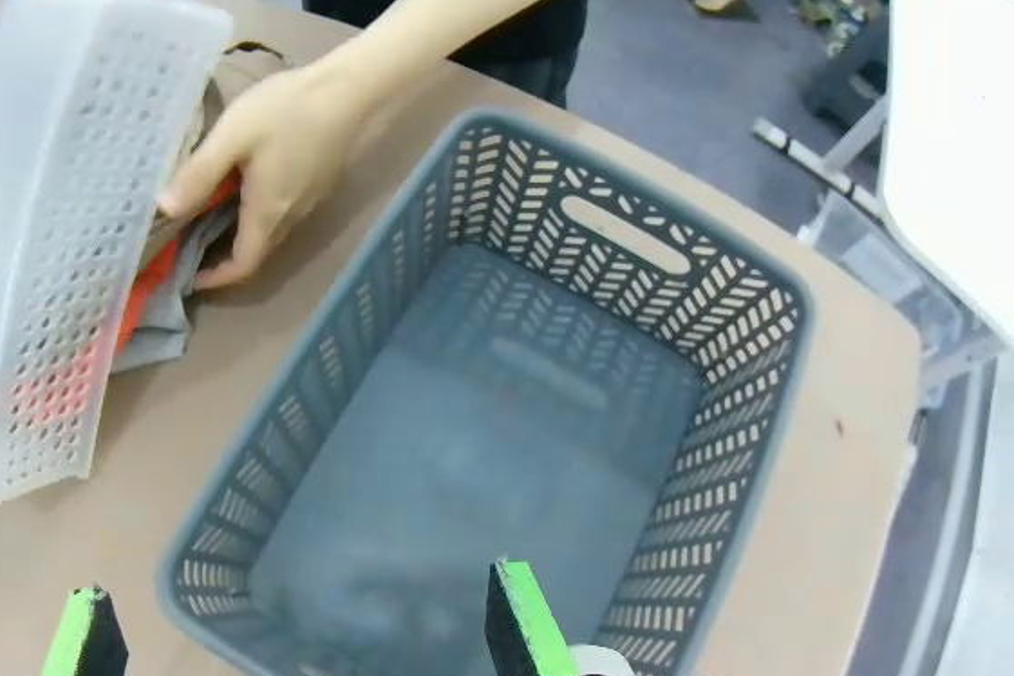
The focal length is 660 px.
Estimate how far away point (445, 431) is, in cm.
40.7
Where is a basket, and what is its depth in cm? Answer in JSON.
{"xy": [521, 385], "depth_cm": 41.9}
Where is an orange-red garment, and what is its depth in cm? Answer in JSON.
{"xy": [152, 277], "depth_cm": 35.3}
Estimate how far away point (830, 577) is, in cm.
40.4
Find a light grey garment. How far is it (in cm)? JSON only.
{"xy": [159, 337], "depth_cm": 39.7}
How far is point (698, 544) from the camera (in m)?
0.312
